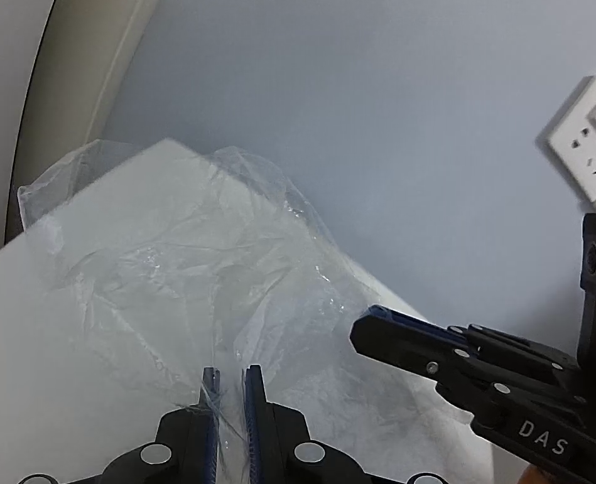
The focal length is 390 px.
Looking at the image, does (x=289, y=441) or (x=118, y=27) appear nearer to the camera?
(x=289, y=441)

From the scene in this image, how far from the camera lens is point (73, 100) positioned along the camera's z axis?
0.842ft

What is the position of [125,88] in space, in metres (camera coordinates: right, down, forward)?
(-0.127, -0.123, 0.261)

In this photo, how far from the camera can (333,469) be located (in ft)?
0.22

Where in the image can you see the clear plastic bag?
(185, 276)

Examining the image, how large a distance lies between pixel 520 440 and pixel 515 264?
24.9 cm

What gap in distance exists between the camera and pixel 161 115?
0.27m

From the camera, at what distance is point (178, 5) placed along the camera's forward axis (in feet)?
0.77

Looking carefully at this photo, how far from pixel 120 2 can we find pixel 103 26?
0.89 inches

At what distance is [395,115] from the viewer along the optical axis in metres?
0.27

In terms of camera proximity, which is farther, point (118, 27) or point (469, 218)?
point (469, 218)

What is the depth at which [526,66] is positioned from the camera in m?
0.24

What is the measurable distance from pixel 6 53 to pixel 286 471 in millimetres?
310

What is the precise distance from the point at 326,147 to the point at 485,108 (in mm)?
133

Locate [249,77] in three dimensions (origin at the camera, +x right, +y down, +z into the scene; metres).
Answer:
(-0.031, -0.119, 0.257)

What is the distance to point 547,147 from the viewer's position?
0.891ft

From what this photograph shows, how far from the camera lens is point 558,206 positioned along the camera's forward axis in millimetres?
292

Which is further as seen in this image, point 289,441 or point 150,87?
point 150,87
